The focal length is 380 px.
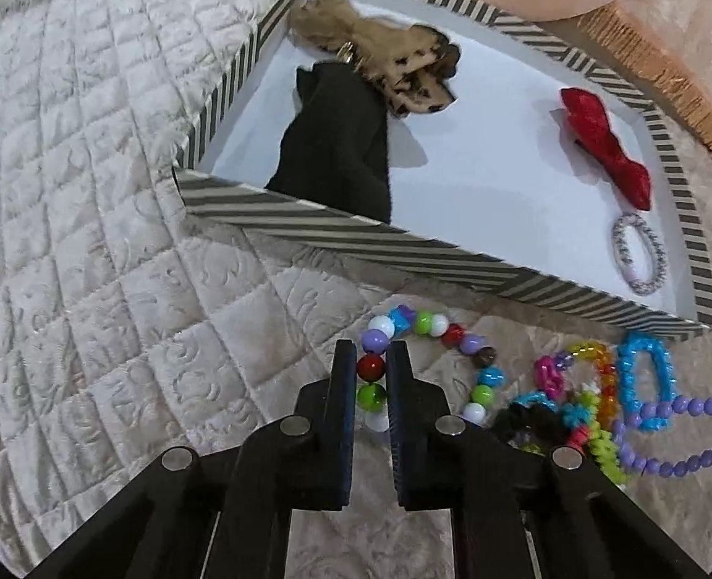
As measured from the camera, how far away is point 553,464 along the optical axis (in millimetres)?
64

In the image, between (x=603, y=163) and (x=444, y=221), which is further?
(x=603, y=163)

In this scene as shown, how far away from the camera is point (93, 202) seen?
0.151 metres

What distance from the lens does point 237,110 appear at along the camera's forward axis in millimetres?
170

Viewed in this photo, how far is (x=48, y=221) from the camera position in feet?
0.464

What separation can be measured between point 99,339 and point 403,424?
12.6 cm

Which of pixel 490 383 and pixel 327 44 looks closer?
pixel 490 383

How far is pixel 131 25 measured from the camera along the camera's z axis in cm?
19.4

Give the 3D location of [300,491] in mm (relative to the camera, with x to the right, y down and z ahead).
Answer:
(-11, 41, 68)

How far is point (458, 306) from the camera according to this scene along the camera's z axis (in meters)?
0.173

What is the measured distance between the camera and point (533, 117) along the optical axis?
0.760 feet

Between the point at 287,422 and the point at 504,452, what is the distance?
4.8cm

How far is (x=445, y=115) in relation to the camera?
0.209m

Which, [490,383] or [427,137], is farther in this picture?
[427,137]

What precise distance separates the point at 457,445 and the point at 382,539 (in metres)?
0.087

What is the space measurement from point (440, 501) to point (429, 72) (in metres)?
0.172

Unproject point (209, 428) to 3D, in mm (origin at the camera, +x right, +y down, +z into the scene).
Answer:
(-56, 53, 131)

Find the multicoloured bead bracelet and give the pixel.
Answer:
(429, 324)
